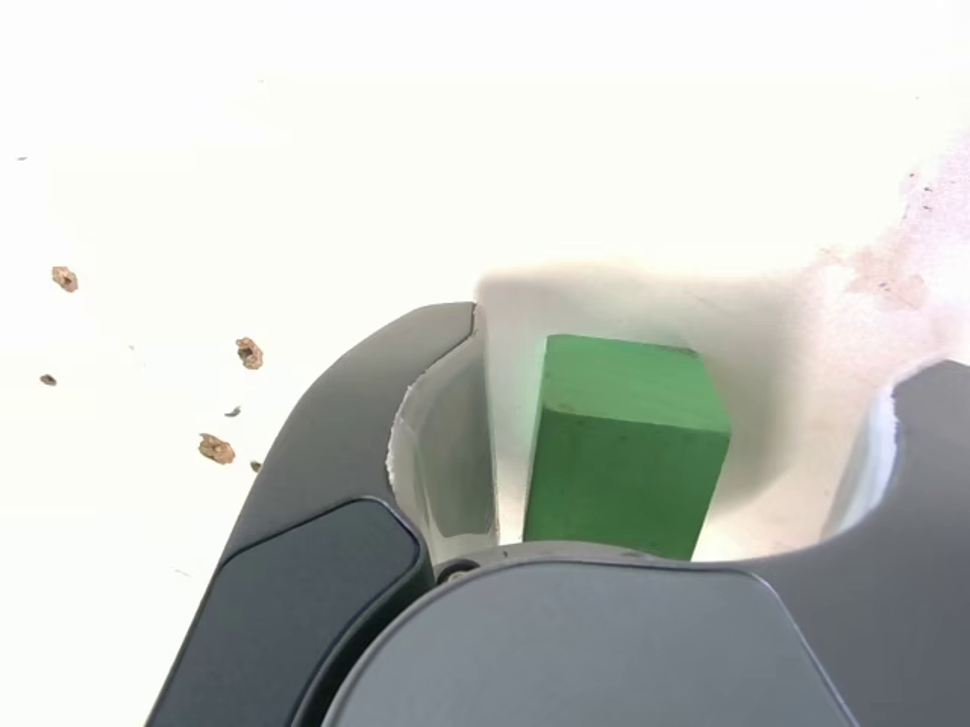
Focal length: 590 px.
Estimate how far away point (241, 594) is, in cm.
6.4
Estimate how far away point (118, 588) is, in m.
0.23
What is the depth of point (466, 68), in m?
0.13
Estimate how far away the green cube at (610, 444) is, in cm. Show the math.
Actual size ≈ 4.0 cm
Edge pixels: (537, 435), (723, 459)
Size in pixels = √((723 - 537)² + (459 - 435)²) = 188 px
Depth = focal length × actual size / size in pixels = 590 × 4.0 / 188 = 12.6 cm
